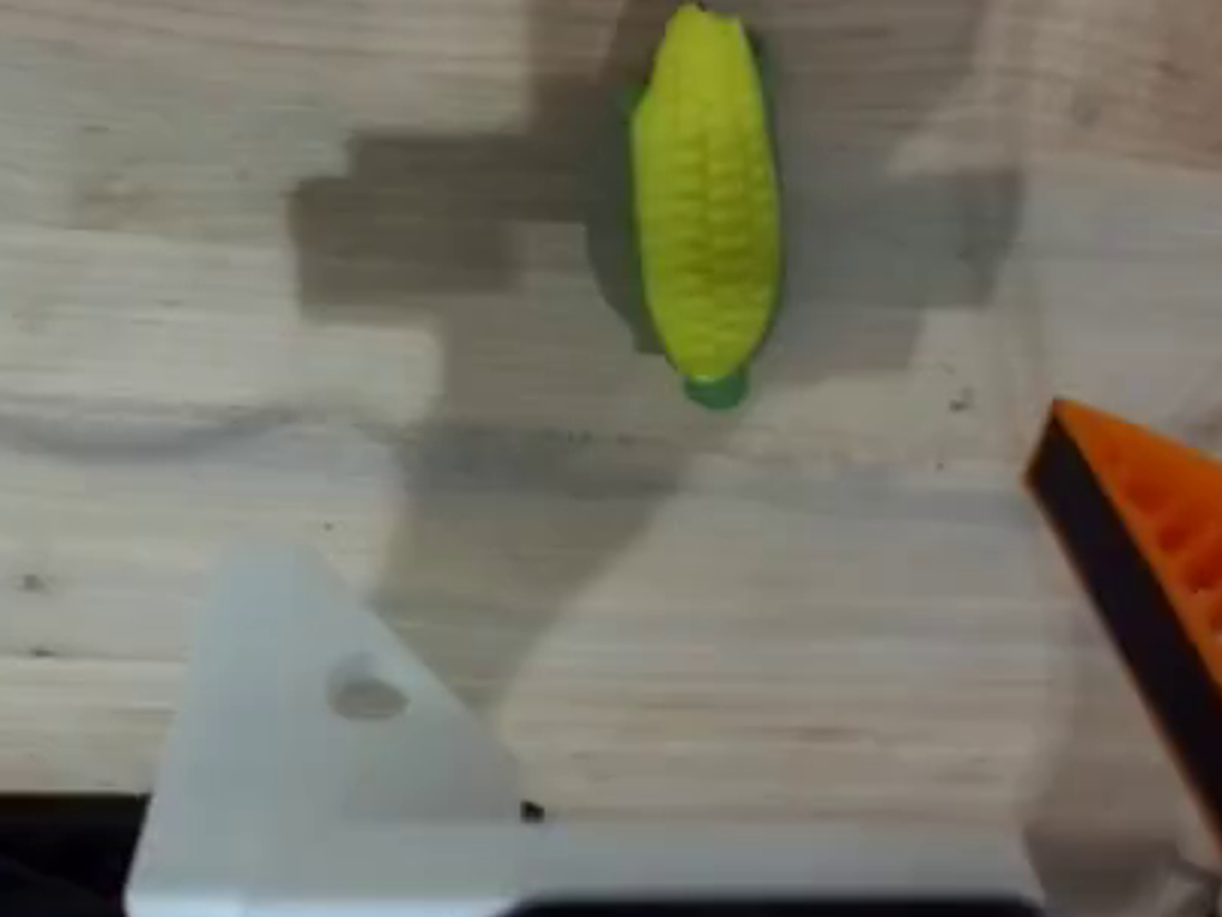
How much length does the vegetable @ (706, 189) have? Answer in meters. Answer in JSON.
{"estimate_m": 0.091}

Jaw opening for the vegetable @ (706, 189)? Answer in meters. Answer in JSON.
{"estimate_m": 0.032}

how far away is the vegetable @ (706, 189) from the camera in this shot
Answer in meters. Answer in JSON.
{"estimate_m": 0.238}

